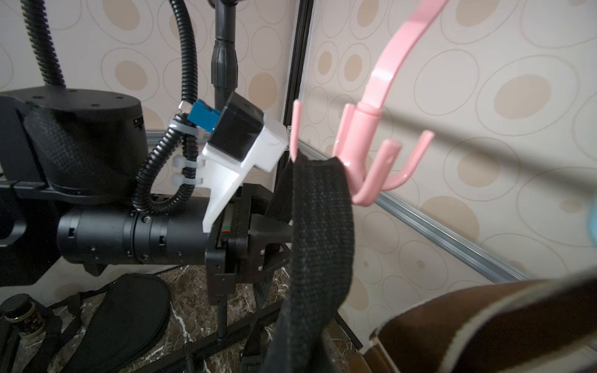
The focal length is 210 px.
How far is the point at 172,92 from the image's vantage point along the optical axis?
0.53 meters

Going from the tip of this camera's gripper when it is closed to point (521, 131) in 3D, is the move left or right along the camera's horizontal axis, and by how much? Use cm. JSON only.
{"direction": "right", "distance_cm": 33.7}

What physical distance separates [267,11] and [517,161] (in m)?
0.64

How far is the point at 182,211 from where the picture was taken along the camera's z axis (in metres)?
0.17

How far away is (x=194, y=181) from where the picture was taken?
16.2cm

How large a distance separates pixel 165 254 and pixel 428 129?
467 mm

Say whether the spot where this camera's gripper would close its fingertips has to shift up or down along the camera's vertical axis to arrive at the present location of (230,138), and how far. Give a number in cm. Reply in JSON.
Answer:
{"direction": "up", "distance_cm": 7.8}

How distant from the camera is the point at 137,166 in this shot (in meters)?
0.15

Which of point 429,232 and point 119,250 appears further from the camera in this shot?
point 429,232

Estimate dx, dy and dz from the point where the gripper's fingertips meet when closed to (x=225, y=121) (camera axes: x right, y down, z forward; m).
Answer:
(-0.044, -0.086, 0.030)

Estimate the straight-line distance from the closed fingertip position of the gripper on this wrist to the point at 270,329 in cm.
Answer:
60.7

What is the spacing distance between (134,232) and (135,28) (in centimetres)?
49.8

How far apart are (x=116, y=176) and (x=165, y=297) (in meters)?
0.61

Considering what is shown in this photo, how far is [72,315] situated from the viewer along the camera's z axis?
53.1cm

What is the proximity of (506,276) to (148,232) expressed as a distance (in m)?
0.50

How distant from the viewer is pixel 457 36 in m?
0.36

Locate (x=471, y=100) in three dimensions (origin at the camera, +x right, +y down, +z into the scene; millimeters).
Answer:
(296, -135, 355)

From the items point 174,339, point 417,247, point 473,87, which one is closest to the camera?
point 473,87

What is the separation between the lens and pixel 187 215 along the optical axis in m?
0.17

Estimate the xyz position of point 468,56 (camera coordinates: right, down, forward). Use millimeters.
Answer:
(287, -202, 350)

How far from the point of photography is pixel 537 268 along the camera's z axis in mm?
322

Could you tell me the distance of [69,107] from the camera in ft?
0.38

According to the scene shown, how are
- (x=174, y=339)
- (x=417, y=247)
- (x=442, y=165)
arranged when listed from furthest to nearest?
(x=174, y=339)
(x=417, y=247)
(x=442, y=165)

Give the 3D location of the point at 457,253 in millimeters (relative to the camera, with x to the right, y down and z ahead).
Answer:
(290, 115, 379)

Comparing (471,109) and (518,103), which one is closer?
(518,103)

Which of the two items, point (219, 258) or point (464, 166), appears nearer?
point (219, 258)

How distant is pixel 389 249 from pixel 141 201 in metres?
0.53
